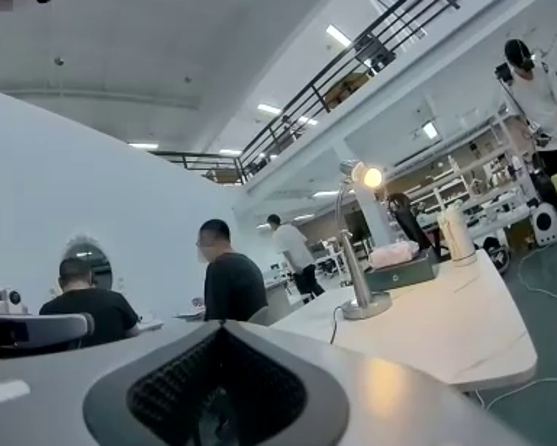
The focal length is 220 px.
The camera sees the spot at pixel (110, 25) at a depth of 96 in.
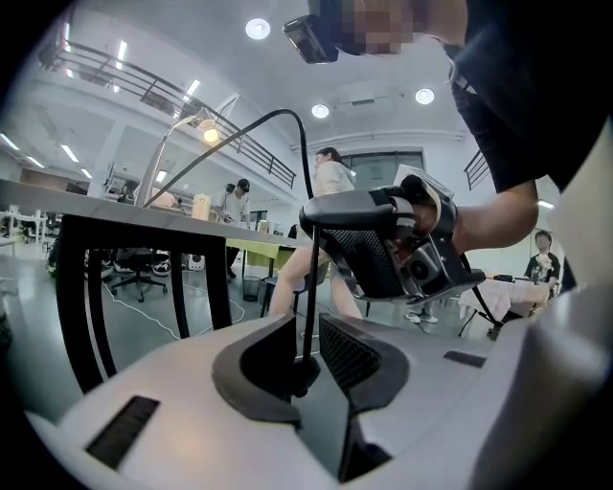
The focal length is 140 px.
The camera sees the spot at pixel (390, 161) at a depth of 156 in.
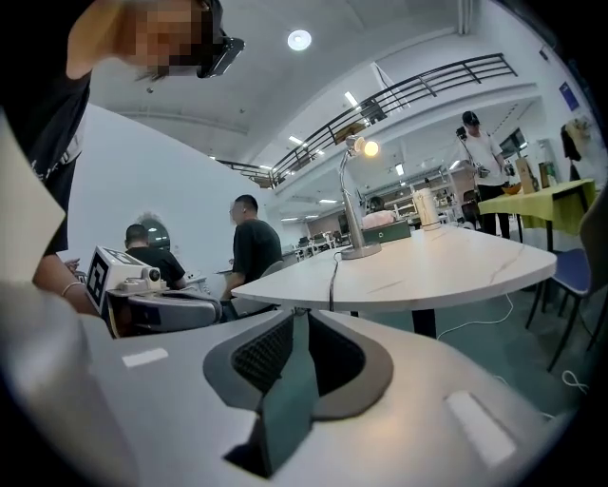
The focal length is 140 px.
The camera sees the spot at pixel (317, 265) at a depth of 21 in.
